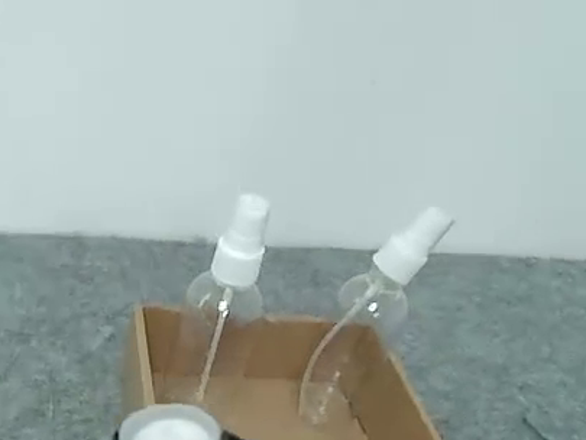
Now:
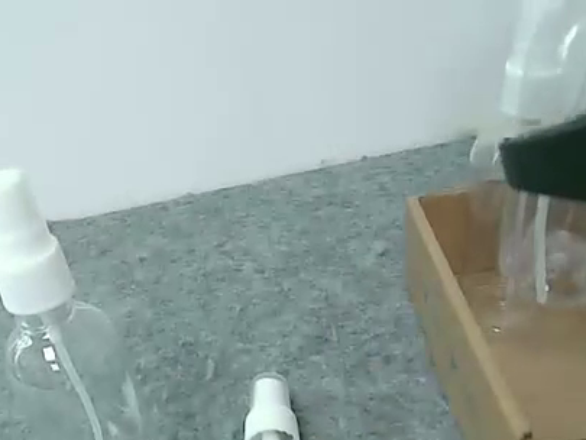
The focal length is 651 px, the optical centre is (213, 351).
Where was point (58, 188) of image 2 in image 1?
out of view
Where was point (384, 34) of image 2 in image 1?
[147, 142]
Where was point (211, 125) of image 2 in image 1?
out of view
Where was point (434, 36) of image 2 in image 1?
[187, 157]
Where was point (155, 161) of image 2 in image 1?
out of view
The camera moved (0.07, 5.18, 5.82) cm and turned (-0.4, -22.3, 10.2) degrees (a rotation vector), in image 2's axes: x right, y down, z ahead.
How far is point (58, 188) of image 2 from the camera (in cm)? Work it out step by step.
Same point in image 1: out of view, so can't triangulate
Depth by eye ≈ 60.8 cm
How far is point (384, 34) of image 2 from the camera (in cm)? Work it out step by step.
Same point in image 1: (147, 142)
Lens distortion: small
Corrected for the turn = (147, 142) rotated by (0.4, 22.3, -10.2) degrees = (366, 124)
Parallax in y = 124 - 34 = 90 px
Pixels from centre = 124 - 351 = -227 px
Depth = (focal length · move down - pixels from centre · move ahead) / parallax = (651 · 5.18 - (-227) · 5.82) / 90 = (3372.18 - (-1321.14)) / 90 = 4693.32 / 90 = 52.1 cm
